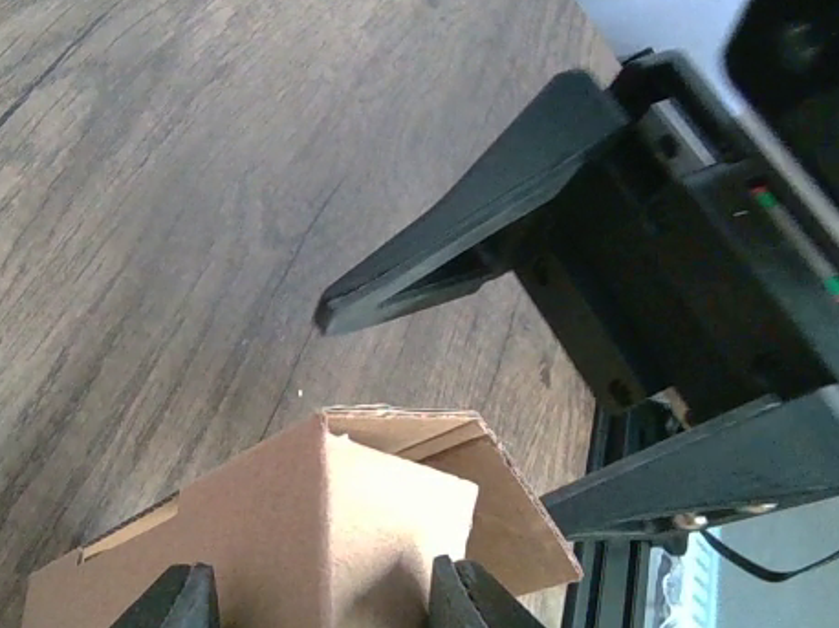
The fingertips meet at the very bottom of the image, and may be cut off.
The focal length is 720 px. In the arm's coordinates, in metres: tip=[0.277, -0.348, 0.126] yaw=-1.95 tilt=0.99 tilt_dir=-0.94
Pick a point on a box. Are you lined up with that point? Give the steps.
Box: pixel (321, 530)
Spot straight below the gripper: (323, 606)
Offset right in the picture ~ -0.009 m
Offset up in the picture ~ 0.009 m
Picture right, in the arm's axes = (cos(yaw), sin(yaw)) = (cos(-1.95), sin(-1.95)) = (-0.370, -0.929)
Picture up, in the arm's axes = (-sin(yaw), cos(yaw)) = (0.929, -0.370)
Move = offset right * picture right + offset up * picture up = -0.009 * (-0.370, -0.929) + 0.009 * (0.929, -0.370) = (0.012, 0.005) m
New position = tip + move = (0.277, -0.348) + (0.012, 0.005) = (0.289, -0.343) m
Distance to move = sqrt(0.012**2 + 0.005**2) = 0.013 m
Lined up (within 0.02 m)? 0.013 < 0.02, so yes
